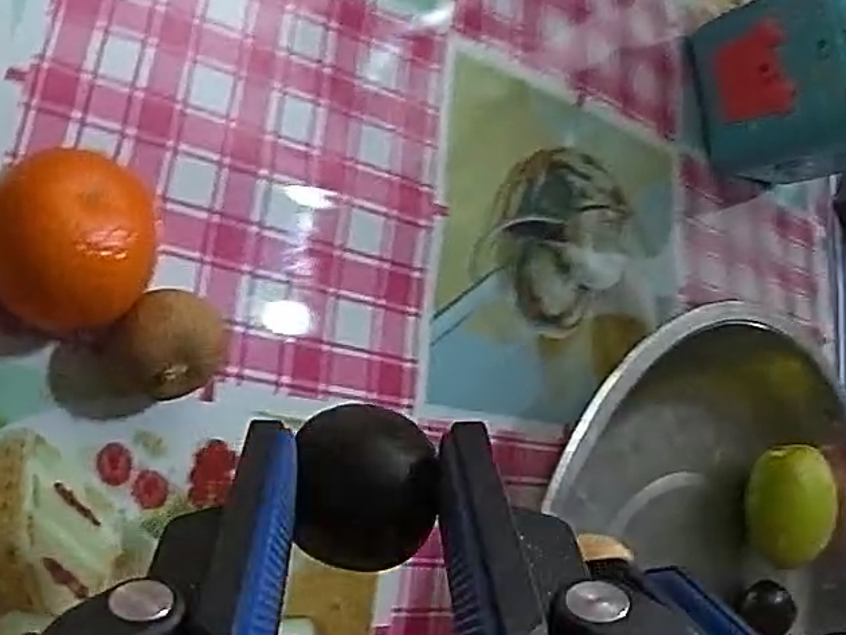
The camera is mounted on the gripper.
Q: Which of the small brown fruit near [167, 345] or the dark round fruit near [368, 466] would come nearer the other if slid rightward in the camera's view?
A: the small brown fruit
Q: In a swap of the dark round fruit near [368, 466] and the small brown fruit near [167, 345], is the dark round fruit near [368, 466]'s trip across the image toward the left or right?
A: left
